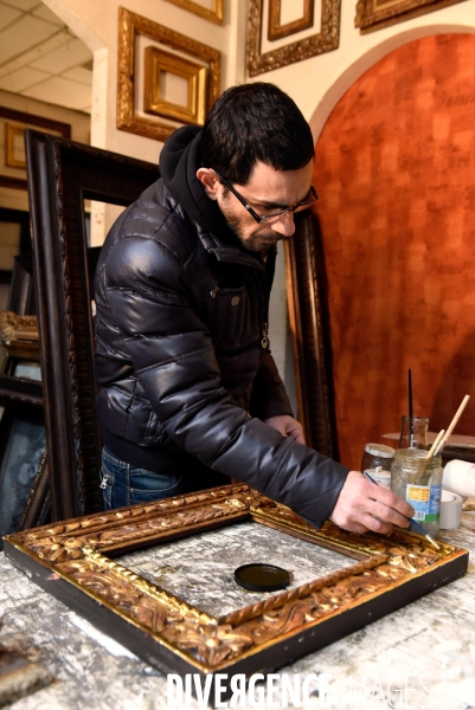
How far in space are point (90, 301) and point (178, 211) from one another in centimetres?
97

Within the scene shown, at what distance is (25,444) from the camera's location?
8.76 ft

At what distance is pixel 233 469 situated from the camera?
1.13 metres

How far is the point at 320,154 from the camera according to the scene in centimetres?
291

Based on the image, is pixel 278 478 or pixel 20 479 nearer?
pixel 278 478

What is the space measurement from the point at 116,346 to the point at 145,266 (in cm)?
29

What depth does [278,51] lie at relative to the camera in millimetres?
2920

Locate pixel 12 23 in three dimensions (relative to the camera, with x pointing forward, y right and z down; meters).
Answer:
(3.77, -1.42, -2.09)

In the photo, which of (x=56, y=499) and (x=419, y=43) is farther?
(x=419, y=43)

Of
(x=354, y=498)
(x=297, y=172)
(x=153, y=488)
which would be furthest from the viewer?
(x=153, y=488)

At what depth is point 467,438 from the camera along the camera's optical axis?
202cm

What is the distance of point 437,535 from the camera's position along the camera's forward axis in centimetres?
124

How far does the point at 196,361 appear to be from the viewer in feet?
3.90

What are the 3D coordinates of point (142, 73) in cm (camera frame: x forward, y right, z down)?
(269, -43, -127)

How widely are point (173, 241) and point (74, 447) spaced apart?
3.41ft

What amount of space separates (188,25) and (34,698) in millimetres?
2911

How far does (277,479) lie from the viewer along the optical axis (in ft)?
3.61

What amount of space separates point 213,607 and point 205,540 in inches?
10.3

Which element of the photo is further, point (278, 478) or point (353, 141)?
point (353, 141)

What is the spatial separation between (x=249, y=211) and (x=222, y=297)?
204mm

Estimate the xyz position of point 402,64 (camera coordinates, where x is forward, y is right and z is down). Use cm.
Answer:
(256, 70, -124)

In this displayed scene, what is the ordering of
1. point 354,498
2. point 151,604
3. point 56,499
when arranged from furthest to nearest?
point 56,499
point 354,498
point 151,604

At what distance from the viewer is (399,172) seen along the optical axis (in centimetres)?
259
